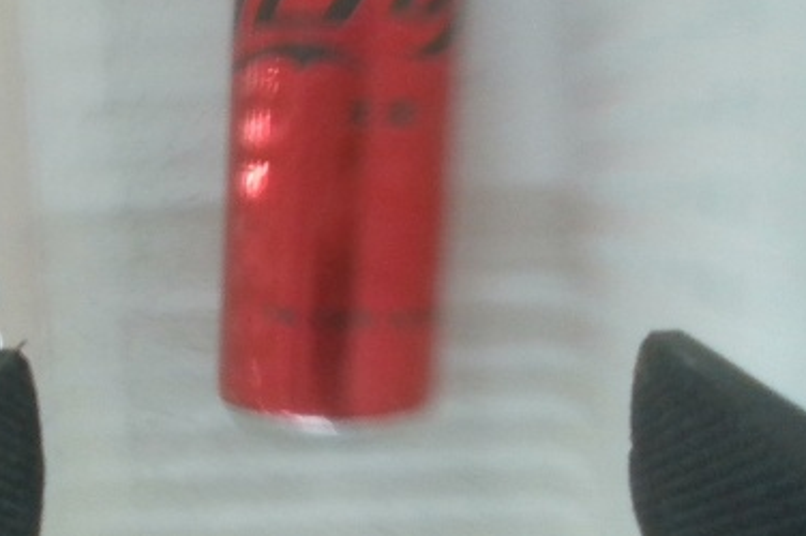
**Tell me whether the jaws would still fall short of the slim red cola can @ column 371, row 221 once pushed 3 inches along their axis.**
Yes.

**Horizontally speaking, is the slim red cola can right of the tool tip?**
Yes.

